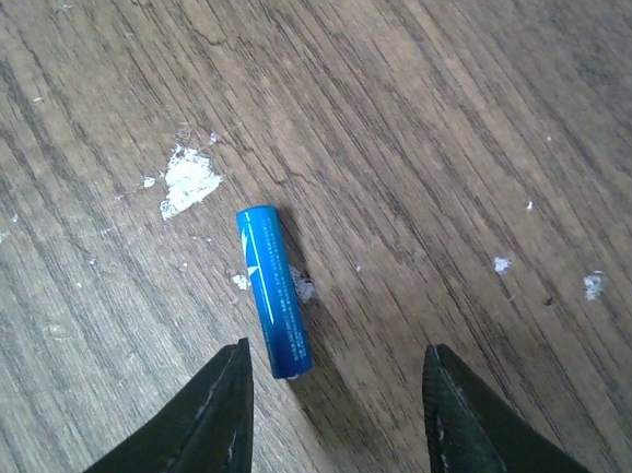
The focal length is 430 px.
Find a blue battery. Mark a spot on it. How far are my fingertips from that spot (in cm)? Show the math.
Where the fingertips would meet: at (354, 371), depth ≈ 9.5 cm
Blue battery: at (258, 222), depth ≈ 10.7 cm
Forward = object depth - fingertip depth = 10.7 - 9.5 = 1.2 cm
Right of the fingertips ≈ -2.4 cm
Down from the fingertips ≈ -3.3 cm
Straight-line distance = √(forward² + right² + down²) = √(1.2² + (-2.4)² + (-3.3)²) = 4.3 cm
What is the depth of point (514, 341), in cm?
10.9
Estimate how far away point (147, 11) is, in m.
0.124
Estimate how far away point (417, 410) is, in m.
0.109
